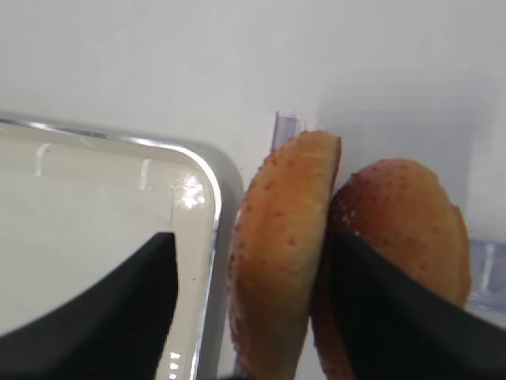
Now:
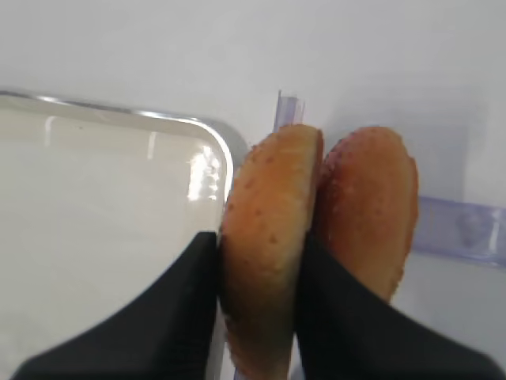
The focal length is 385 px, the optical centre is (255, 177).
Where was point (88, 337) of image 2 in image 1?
on the gripper
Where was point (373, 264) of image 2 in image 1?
hidden
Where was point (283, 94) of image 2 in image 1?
[281, 115]
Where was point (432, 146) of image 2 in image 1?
[455, 174]
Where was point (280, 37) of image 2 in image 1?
[276, 47]
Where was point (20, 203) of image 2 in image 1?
out of view
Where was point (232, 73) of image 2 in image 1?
[221, 88]
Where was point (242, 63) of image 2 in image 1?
[232, 77]
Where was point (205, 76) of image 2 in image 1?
[190, 92]
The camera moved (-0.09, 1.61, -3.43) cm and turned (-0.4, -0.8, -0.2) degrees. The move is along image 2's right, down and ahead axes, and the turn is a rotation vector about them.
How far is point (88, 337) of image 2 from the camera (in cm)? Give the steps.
In image 1: it moves with the camera, so can't triangulate
Depth by eye ≈ 6.5 cm
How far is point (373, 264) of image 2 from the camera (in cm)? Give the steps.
In image 1: hidden, so can't triangulate
Depth by eye ≈ 14.8 cm
